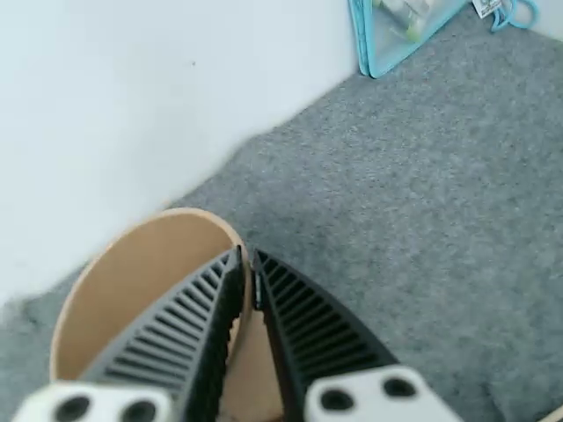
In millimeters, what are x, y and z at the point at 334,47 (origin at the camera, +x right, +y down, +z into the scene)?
(64, -193, 468)

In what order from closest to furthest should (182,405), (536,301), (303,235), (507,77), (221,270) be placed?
(182,405), (221,270), (536,301), (303,235), (507,77)

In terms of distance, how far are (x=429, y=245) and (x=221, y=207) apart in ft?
0.711

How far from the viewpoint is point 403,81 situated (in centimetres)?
51.1

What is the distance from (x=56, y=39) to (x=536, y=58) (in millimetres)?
534

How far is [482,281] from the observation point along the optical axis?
345mm

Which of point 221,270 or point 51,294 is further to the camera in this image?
point 51,294

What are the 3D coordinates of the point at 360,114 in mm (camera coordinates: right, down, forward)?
(98, -119, 487)

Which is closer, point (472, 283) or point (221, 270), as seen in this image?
point (221, 270)

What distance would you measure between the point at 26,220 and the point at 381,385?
14.52 inches

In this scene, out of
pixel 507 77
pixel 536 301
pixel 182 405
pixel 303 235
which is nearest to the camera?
pixel 182 405

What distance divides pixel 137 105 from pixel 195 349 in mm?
311

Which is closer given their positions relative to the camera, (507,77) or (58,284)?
(58,284)

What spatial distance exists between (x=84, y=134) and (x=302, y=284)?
0.975 feet

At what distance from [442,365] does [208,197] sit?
11.05 inches

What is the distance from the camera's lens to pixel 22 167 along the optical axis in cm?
32.6

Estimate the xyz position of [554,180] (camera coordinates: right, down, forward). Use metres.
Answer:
(0.271, -0.031, 0.393)

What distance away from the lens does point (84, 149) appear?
348 mm

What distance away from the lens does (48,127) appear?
1.052 ft

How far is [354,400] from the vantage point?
0.237 feet

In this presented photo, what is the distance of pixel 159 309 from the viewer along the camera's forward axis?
0.331 feet

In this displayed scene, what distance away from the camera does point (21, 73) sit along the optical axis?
0.948ft

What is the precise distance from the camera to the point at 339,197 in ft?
1.372
